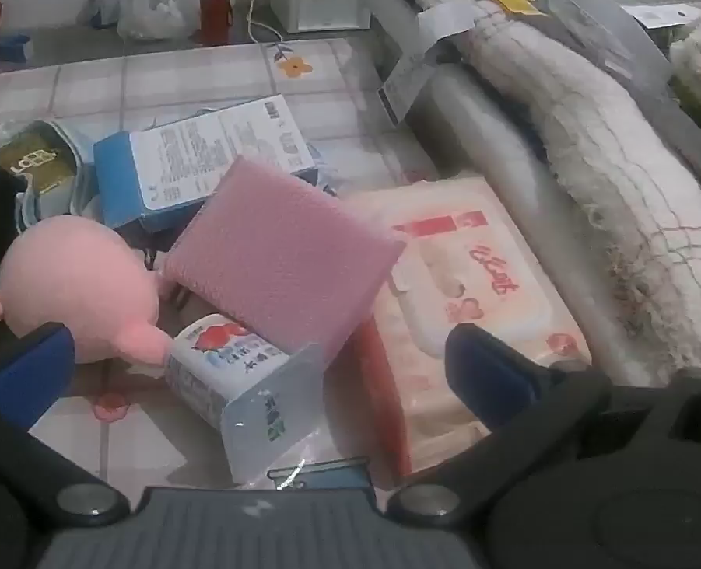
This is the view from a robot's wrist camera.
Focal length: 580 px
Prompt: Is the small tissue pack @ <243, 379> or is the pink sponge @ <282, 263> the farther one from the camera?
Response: the pink sponge

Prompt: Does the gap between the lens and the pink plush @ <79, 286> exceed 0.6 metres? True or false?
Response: false

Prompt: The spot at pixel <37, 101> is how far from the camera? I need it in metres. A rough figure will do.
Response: 0.51 metres

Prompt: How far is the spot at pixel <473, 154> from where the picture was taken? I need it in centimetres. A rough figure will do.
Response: 42 centimetres

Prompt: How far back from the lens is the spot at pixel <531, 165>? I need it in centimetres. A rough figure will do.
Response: 38 centimetres

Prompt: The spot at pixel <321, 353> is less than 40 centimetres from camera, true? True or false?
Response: true

